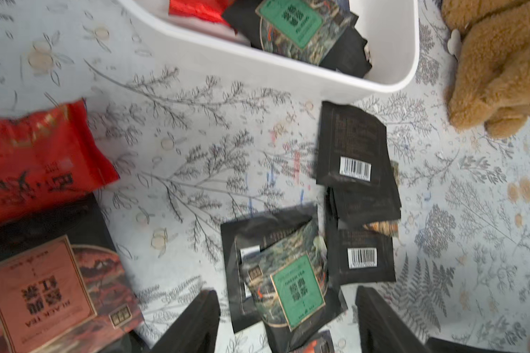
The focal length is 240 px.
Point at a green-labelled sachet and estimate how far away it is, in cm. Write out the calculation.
Position in the image: (298, 291)
Edge pixels: (288, 264), (308, 317)
Size in pixels = √((308 − 288)² + (317 − 264)²) = 57 px
Real size ≈ 4.8 cm
Depth = focal length × real size ÷ size in pixels = 240 × 4.8 ÷ 57 = 20.2 cm
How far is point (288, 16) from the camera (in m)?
0.205
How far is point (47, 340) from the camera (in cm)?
13.6
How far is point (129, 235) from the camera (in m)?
0.171
